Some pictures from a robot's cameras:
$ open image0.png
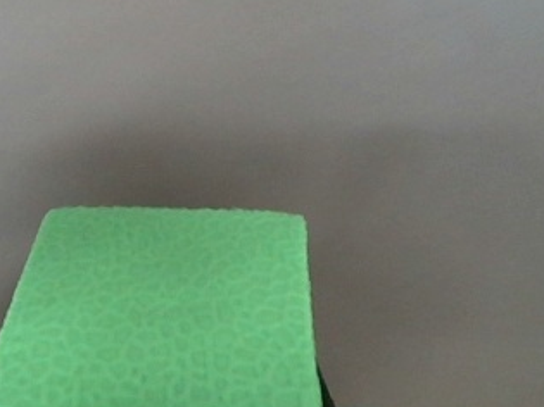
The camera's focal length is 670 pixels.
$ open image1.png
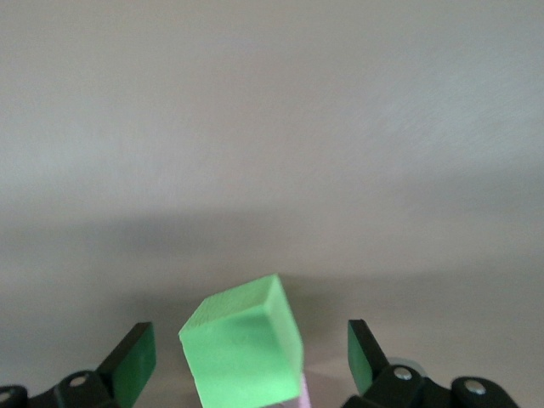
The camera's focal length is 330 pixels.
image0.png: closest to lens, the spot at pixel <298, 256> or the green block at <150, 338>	The green block at <150, 338>.
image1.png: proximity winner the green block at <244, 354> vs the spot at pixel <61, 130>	The green block at <244, 354>.
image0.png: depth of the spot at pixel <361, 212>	27.3 cm.
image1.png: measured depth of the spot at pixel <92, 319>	26.9 cm.
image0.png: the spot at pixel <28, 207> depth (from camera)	29.0 cm.
